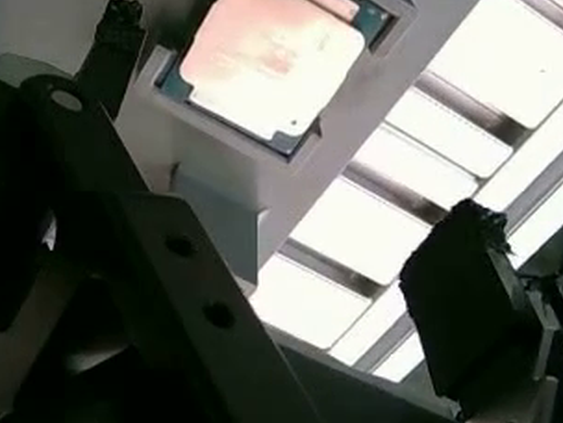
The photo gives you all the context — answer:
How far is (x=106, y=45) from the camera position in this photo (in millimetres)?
127

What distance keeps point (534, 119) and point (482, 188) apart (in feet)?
0.100

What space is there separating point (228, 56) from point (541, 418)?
144 millimetres

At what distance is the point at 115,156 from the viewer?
0.328ft

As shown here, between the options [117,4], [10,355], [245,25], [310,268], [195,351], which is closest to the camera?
[195,351]

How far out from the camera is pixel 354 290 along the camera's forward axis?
0.952ft

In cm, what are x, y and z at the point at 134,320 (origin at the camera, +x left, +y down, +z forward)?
(1.6, 1.2, 8.1)

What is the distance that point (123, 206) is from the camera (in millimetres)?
87

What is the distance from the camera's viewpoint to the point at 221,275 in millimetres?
84

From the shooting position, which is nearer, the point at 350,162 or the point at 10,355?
the point at 10,355

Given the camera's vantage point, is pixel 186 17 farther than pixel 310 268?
No

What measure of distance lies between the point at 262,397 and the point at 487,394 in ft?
0.216

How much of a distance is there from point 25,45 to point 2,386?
0.146m

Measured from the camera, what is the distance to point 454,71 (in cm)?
23.8

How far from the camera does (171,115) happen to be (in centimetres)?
23.5

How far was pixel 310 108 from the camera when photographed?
0.219m

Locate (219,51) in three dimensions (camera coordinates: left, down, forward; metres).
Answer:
(0.018, -0.046, 0.208)

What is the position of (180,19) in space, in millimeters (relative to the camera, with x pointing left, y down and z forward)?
(30, -57, 217)

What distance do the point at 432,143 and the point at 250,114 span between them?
6.9cm

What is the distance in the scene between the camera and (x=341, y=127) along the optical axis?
0.238m

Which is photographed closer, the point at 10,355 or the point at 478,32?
the point at 10,355

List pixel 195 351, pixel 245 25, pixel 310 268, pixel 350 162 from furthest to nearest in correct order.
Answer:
pixel 310 268 > pixel 350 162 > pixel 245 25 > pixel 195 351

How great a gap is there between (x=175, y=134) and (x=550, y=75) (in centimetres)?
12.3
